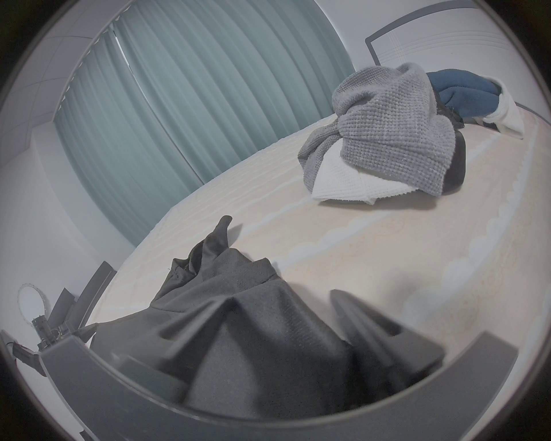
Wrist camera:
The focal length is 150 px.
**Question:** The surface at (x=396, y=233) and the surface at (x=349, y=172): which one is nearer to the camera?
**Answer:** the surface at (x=396, y=233)

**Question:** Find the distance between the surface at (x=277, y=91) and the camera.
**Answer:** 91.8 centimeters

**Question:** Along the viewing direction, how far away is the surface at (x=359, y=111)?
**Answer:** 8.1 centimeters

**Question:** Quick one: the surface at (x=304, y=120) nearer the lens than the surface at (x=401, y=305)? (yes/no)
**Answer:** no

**Question:** Depth reading at the surface at (x=231, y=159)?
**Answer:** 119.2 centimeters

**Question:** How much is the distance from the surface at (x=359, y=111) to the surface at (x=396, y=233)?
**Answer:** 9.2 centimeters

**Question:** What is the Euclidean distance between the surface at (x=277, y=91) and the surface at (x=401, y=305)?
**Answer:** 135.3 centimeters

